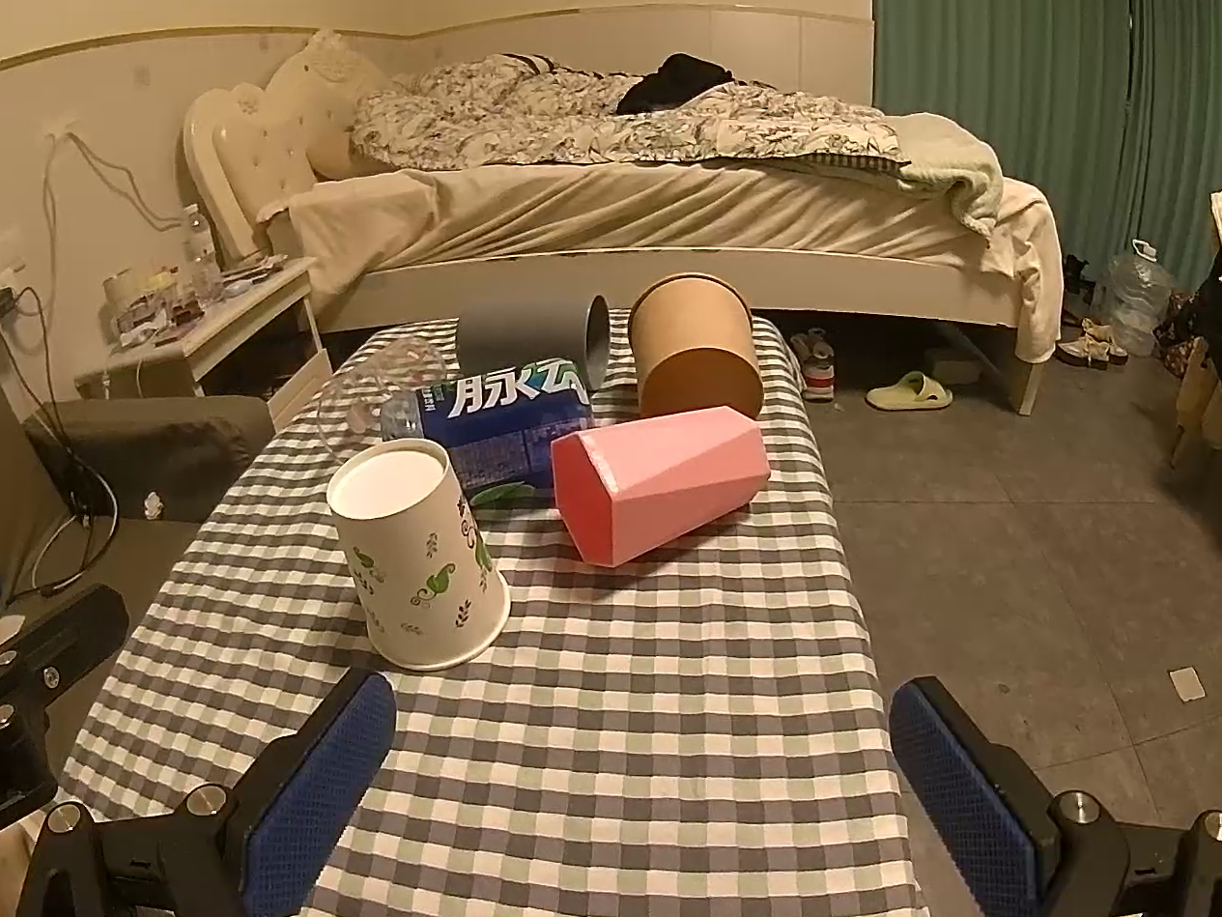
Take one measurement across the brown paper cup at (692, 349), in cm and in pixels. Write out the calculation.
Physical span ≈ 7.1 cm
Endpoints: (635, 357), (752, 341)
Span in pixels = sqrt((752 - 635)^2 + (357 - 341)^2) = 118 px
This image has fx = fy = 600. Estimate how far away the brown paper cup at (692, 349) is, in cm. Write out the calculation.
Depth = focal length * physical span / span in pixels = 600 * 7.1 / 118 = 36.1 cm
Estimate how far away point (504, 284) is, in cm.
124.8
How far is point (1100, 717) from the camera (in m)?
0.70
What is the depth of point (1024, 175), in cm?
225.4
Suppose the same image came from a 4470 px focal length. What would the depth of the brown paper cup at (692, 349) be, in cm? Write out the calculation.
Depth = focal length * physical span / span in pixels = 4470 * 7.1 / 118 = 269.0 cm
